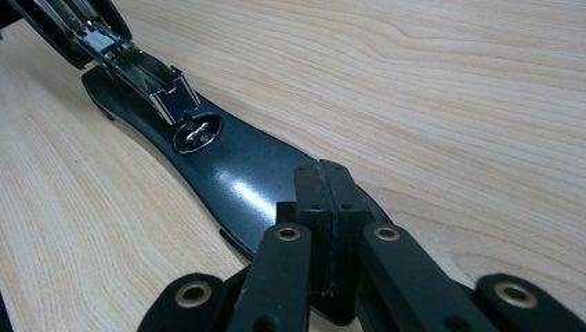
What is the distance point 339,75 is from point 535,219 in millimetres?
120

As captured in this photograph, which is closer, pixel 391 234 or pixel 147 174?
pixel 391 234

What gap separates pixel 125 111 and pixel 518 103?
0.21 metres

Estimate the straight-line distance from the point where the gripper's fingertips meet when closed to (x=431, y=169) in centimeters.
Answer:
5.5

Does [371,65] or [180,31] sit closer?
[371,65]

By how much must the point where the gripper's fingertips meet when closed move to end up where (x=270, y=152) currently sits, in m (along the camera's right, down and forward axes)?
(-0.019, -0.012, 0.020)

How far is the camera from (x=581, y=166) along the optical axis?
117 mm

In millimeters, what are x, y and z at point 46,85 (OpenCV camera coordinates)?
(-211, -69, 255)

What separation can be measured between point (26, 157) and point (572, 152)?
0.981 ft

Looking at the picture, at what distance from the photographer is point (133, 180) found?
163mm

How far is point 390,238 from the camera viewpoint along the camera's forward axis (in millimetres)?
67

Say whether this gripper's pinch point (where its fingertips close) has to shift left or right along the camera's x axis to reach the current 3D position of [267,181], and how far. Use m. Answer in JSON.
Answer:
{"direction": "left", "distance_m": 0.018}

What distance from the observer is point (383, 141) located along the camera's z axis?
5.69 inches

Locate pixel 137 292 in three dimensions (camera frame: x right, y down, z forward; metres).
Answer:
(-0.064, 0.052, 0.123)

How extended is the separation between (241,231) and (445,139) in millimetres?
102

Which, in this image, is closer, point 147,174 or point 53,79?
point 147,174

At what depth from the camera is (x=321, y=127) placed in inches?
6.24

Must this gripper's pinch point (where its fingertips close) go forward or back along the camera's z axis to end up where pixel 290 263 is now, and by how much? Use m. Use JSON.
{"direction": "back", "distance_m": 0.053}

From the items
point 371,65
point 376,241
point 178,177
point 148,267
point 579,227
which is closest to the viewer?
point 376,241

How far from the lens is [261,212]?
0.333ft

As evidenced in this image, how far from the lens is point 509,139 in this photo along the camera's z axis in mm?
131

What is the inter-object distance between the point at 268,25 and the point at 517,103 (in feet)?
0.58

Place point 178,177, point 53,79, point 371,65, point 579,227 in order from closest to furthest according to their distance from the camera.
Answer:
point 579,227 → point 178,177 → point 371,65 → point 53,79

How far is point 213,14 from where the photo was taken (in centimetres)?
27.2

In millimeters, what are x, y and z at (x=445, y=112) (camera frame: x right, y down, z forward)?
(76, -26, 148)

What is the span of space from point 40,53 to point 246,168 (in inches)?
12.17

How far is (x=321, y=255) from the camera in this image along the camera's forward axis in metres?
0.07
